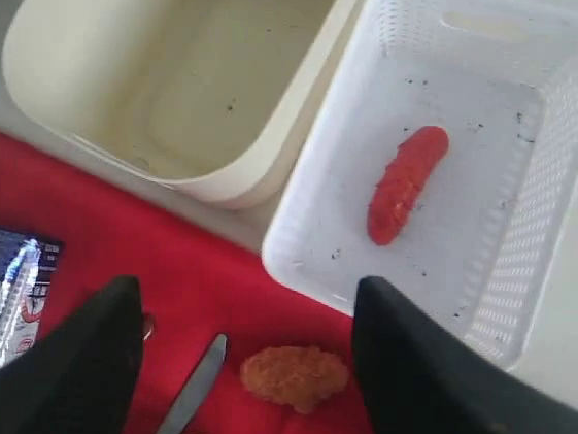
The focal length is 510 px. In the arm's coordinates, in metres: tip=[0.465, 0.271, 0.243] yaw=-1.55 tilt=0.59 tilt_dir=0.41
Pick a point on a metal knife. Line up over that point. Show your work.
Metal knife: at (197, 388)
Where the gripper would land: (327, 282)
Error right in the picture ≈ -0.095 m
Error up in the picture ≈ -0.077 m
Picture right, in the arm's axes = (cos(yaw), sin(yaw)) = (cos(-1.55), sin(-1.55)) = (0.021, -1.000)
Picture up, in the arm's axes = (-sin(yaw), cos(yaw)) = (1.000, 0.021)
Move = error right × picture right + error up × picture up = -0.095 × (0.021, -1.000) + (-0.077) × (1.000, 0.021) = (-0.079, 0.093) m
New position = tip + move = (0.465, 0.271) + (-0.079, 0.093) = (0.386, 0.364) m
Distance to move = √((-0.079)² + 0.093²) = 0.122 m
Lined up already (within 0.02 m)? 0.122 ≥ 0.02, so no
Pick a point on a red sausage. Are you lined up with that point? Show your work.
Red sausage: at (403, 181)
Where the gripper would land: (327, 282)
Error right in the picture ≈ 0.054 m
Error up in the picture ≈ 0.069 m
Picture right, in the arm's axes = (cos(yaw), sin(yaw)) = (cos(-1.55), sin(-1.55)) = (0.021, -1.000)
Picture up, in the arm's axes = (-sin(yaw), cos(yaw)) = (1.000, 0.021)
Move = error right × picture right + error up × picture up = 0.054 × (0.021, -1.000) + 0.069 × (1.000, 0.021) = (0.070, -0.053) m
New position = tip + move = (0.465, 0.271) + (0.070, -0.053) = (0.535, 0.218) m
Distance to move = √(0.070² + (-0.053)²) = 0.088 m
Lined up (within 0.02 m)? 0.088 ≥ 0.02, so no
